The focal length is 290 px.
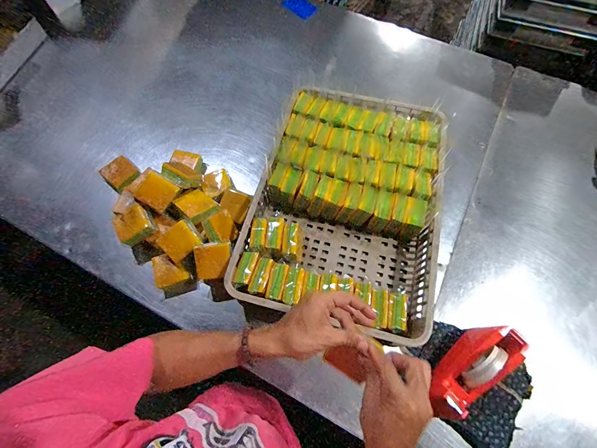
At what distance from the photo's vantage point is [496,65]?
0.981 metres

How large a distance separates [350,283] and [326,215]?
0.185 meters

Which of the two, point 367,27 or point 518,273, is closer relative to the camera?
point 518,273

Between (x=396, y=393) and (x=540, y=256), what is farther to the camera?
(x=540, y=256)

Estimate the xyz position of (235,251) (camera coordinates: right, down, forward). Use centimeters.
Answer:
(-13.1, 5.8, 60.9)

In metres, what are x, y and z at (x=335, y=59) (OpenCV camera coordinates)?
(0.130, -0.579, 1.026)

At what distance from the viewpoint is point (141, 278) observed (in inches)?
25.96

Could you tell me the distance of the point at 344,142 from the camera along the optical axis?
73.6cm

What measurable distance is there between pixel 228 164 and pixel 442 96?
73.7 centimetres

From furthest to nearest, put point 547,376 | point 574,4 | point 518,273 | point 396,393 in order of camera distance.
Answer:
point 574,4, point 518,273, point 547,376, point 396,393

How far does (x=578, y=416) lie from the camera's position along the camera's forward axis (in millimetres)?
567

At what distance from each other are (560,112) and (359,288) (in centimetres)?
91.2

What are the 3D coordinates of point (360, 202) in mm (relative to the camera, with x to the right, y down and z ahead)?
(142, -49, 665)

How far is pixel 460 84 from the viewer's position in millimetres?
978

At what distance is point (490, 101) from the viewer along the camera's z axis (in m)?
0.937

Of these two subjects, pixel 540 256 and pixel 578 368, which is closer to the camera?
pixel 578 368

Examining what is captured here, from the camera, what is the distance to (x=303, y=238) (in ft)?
2.321

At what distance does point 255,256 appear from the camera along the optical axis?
0.614m

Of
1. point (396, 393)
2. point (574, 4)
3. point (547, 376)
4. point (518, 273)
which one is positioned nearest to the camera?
point (396, 393)

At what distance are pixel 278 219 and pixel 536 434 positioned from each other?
65.6 cm

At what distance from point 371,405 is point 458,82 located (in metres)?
1.042

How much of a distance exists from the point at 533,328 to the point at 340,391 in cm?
44.7

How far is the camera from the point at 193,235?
2.074 ft
